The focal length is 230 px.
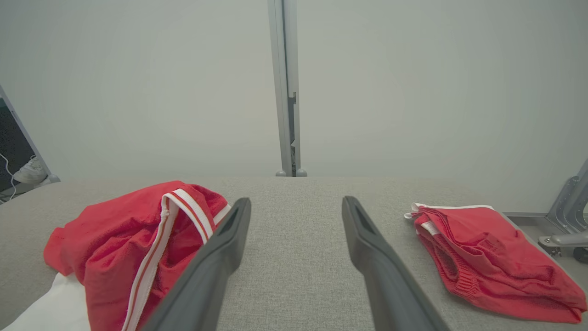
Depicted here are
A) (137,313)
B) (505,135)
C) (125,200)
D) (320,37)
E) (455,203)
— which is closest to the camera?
(137,313)

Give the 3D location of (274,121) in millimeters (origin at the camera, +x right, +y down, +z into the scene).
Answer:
(-60, -201, 727)

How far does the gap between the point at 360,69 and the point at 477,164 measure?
505mm

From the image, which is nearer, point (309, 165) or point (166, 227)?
point (166, 227)

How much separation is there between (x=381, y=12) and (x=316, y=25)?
167 millimetres

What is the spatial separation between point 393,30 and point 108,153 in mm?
1034

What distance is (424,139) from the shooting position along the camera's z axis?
0.721 m

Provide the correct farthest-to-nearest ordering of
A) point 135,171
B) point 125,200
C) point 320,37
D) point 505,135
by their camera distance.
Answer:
point 135,171 > point 505,135 > point 320,37 > point 125,200

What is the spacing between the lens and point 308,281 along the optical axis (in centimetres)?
25.7

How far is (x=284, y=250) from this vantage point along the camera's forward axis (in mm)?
298

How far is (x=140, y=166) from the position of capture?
2.798 ft

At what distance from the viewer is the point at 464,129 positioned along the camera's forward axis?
0.690 m

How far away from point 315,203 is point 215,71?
20.84 inches

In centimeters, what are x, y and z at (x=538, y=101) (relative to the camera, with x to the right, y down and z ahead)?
(71.5, -24.0, 62.4)

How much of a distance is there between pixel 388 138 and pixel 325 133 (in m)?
0.204

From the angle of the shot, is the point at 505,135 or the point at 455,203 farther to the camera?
the point at 505,135

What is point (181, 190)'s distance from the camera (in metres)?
0.209

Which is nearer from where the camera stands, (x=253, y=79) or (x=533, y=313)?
(x=533, y=313)

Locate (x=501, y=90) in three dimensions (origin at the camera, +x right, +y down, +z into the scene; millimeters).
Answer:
(596, -267, 625)

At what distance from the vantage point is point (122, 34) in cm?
63.3

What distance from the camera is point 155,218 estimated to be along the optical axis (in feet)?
0.680

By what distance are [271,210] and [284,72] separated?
0.465m

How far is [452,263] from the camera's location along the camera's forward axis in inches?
9.82
